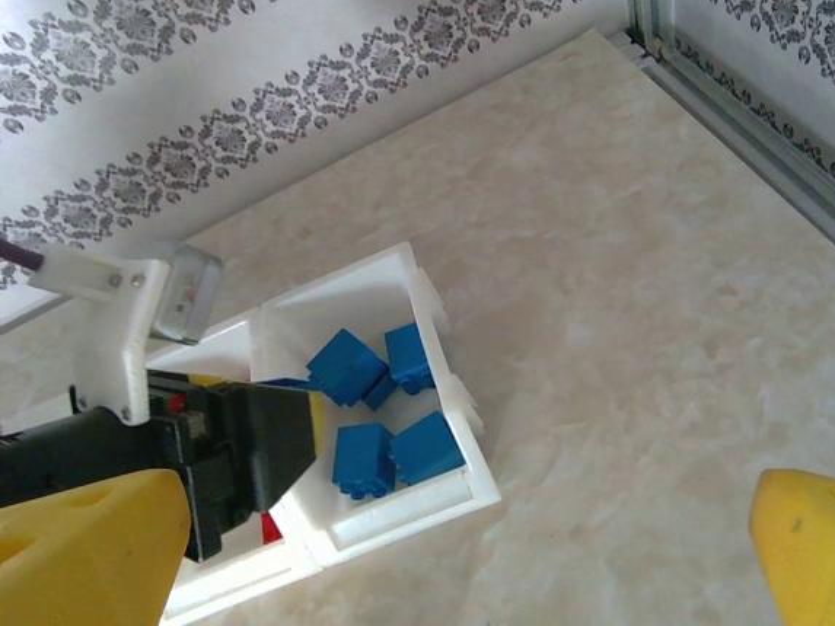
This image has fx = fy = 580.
How much is the width of the blue brick at (365, 469) in inches? Return JSON. -> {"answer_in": 1.4}
